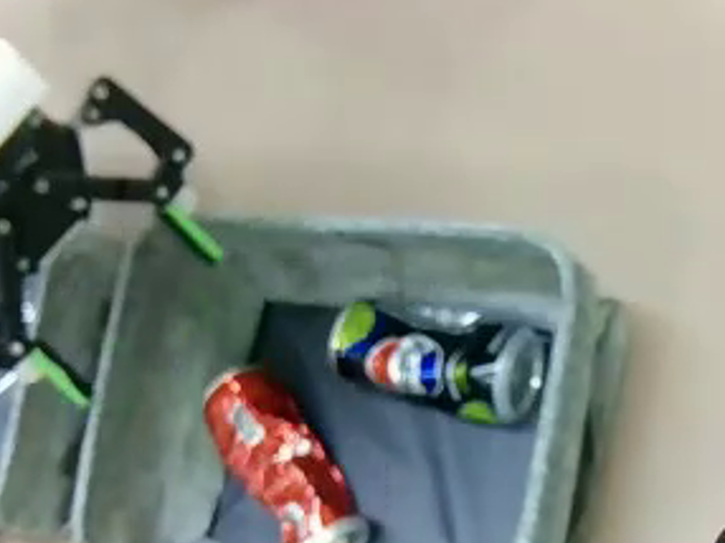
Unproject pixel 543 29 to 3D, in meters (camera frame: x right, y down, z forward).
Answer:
(0.118, -0.163, 0.593)

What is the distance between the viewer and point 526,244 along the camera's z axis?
0.42 m

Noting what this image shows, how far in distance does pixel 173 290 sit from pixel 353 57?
218 millimetres

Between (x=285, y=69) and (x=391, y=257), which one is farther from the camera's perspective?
(x=285, y=69)

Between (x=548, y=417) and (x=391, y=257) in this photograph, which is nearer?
(x=548, y=417)

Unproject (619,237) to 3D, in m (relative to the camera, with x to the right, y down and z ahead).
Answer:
(0.145, -0.021, 0.507)

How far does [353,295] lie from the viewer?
1.869 feet

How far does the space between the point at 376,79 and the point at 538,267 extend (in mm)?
246

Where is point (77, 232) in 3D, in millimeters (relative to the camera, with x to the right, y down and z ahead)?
(-197, -29, 616)

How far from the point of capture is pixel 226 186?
67.1cm

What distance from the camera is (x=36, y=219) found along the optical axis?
393 mm

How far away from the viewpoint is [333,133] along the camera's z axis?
0.64 metres

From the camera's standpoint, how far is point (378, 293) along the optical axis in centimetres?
55.7

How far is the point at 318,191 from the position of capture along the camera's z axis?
0.63m

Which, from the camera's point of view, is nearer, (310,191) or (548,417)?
(548,417)

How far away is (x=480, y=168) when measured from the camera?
57.2 cm

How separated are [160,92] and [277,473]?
372 millimetres

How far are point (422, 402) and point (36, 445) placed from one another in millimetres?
275

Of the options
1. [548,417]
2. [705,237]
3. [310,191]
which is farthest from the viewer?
[310,191]

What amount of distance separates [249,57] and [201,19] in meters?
0.09

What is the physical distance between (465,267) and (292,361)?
0.15 meters

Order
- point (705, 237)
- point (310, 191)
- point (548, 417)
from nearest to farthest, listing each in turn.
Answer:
1. point (548, 417)
2. point (705, 237)
3. point (310, 191)

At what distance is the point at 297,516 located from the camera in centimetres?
50.5
